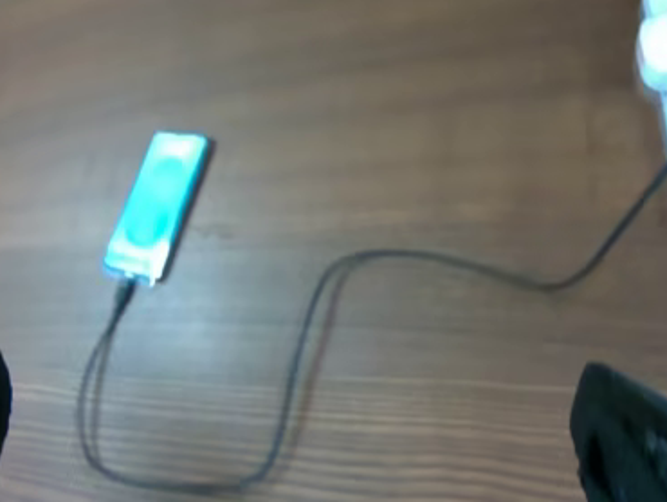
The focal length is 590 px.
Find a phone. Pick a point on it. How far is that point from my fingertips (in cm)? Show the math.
Where the fingertips would meet: at (290, 390), depth ≈ 9.5 cm
Phone: at (143, 242), depth ≈ 54.3 cm
Forward = object depth − fingertip depth = 54.3 − 9.5 = 44.8 cm
Right of the fingertips ≈ -13.7 cm
Down from the fingertips ≈ 2.7 cm
Distance = √(forward² + right² + down²) = √(44.8² + (-13.7)² + 2.7²) = 46.9 cm
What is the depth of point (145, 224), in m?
0.55
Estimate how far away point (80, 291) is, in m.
0.56
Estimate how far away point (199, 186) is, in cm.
55.7
